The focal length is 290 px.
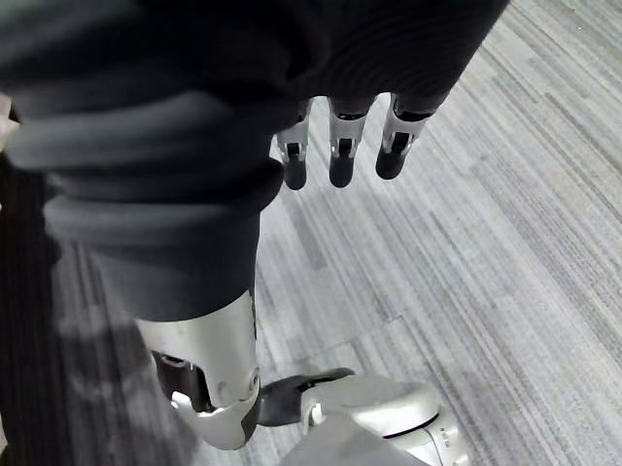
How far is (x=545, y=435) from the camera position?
0.448 m

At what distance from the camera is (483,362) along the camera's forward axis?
0.495 metres

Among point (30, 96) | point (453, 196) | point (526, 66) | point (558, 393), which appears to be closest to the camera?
point (30, 96)

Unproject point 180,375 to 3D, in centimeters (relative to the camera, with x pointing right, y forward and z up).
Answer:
(-5.8, 13.9, -6.2)

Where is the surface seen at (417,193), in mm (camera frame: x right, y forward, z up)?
(240, 618, 105)

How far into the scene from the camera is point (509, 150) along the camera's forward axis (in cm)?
63.0

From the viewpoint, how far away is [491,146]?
63.9cm

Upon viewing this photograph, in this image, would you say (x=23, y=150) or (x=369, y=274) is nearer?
(x=23, y=150)

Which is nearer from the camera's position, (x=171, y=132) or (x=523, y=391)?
(x=171, y=132)

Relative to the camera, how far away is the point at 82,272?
0.636 m

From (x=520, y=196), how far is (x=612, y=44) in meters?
0.545

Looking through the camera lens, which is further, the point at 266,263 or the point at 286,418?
the point at 266,263

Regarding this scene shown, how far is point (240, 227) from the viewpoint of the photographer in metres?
0.065

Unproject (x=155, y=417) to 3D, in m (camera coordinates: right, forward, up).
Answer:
(-0.263, 0.523, -0.310)

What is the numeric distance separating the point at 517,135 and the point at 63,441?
3.540 ft

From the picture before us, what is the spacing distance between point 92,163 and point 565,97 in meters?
0.945

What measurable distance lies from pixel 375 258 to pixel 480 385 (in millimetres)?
271

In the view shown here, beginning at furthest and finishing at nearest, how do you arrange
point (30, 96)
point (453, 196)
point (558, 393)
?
point (453, 196), point (558, 393), point (30, 96)

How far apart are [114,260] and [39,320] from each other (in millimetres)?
748

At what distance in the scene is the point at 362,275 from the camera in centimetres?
57.3

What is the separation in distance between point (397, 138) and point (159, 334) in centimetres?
14.0

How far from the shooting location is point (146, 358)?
0.557m

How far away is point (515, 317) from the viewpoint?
20.19 inches
